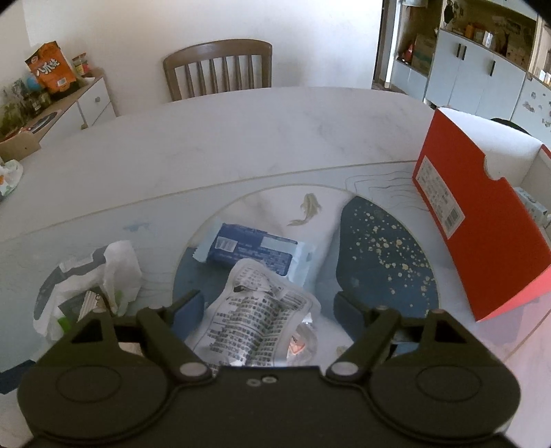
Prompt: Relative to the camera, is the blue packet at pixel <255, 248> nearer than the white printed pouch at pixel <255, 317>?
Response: no

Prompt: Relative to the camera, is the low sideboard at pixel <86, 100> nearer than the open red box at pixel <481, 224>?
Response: no

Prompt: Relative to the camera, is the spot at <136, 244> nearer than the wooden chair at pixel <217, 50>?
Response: yes

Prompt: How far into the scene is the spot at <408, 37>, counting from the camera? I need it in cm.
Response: 185.0 cm

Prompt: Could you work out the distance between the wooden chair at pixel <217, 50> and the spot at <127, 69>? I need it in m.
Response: 0.410 m

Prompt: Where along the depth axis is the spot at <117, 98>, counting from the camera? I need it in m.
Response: 0.908 m

